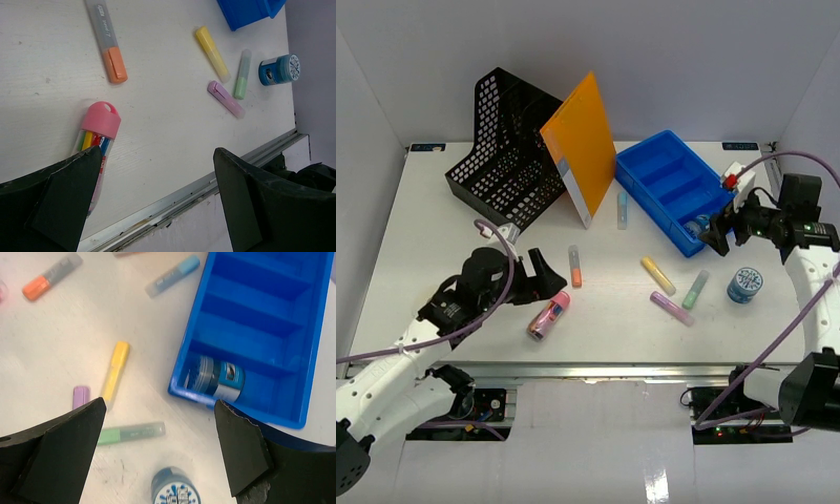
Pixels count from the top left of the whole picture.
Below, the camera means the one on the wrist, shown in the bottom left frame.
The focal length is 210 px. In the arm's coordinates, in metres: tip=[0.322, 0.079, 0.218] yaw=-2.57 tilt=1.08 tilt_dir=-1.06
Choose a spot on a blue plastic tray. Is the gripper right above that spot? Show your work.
Blue plastic tray: pixel (252, 307)
Where the gripper would land: (150, 414)
Error right in the image ≈ 0.161 m
Error up in the image ≈ 0.174 m
Image right, in the arm's axes = (cos(yaw), sin(yaw)) = (cos(-2.57), sin(-2.57)) = (-0.841, -0.541)
Image up, in the arm's axes = (-sin(yaw), cos(yaw)) = (0.541, -0.841)
Move = error right · image right + error up · image up = 0.161 · (-0.841, -0.541) + 0.174 · (0.541, -0.841) = (-0.041, -0.233) m
Target = tip + move = (0.322, 0.079) + (-0.041, -0.233) = (0.281, -0.154) m
Distance to move = √((-0.041)² + (-0.233)²) = 0.237 m
Lined up (within 0.02 m)? 0.237 ≥ 0.02, so no
